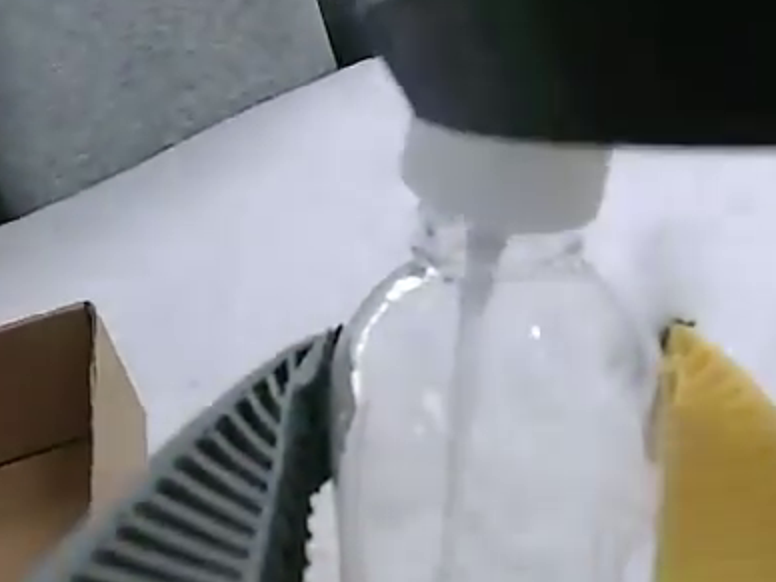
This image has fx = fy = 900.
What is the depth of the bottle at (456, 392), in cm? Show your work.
Real size ≈ 3.9 cm
Edge pixels: (335, 392), (651, 392)
Size in pixels = 651 − 335 = 316 px
Depth = focal length × real size ÷ size in pixels = 900 × 3.9 ÷ 316 = 11.1 cm
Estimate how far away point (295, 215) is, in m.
0.455
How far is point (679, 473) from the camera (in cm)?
9.8
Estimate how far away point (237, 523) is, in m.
0.092
